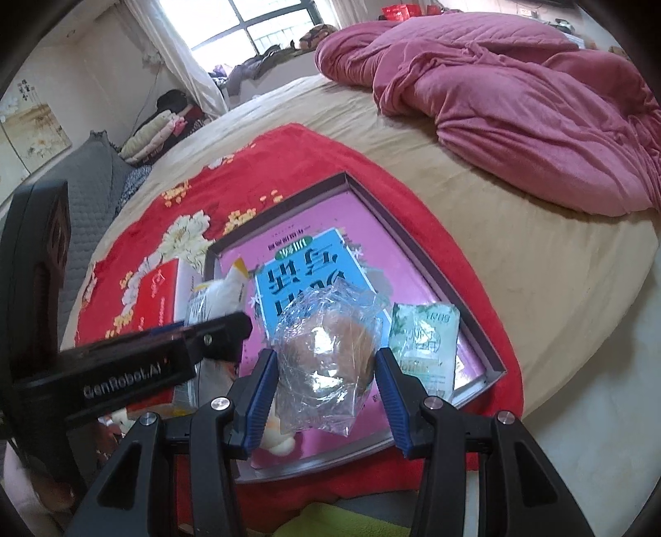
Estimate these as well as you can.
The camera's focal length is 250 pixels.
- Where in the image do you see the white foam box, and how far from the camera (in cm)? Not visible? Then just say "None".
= None
- Where in the image can you see a green tissue pack? Not visible? Then just say "None".
= 426,343
- Please estimate how far the spot at 515,303 lies from the spot at 486,111. [cm] No need to be exact. Digits only.
= 25
- Find any box. Give the pixel, then the depth in cm. Not visible? Then just say "None".
= 450,298, 18 cm
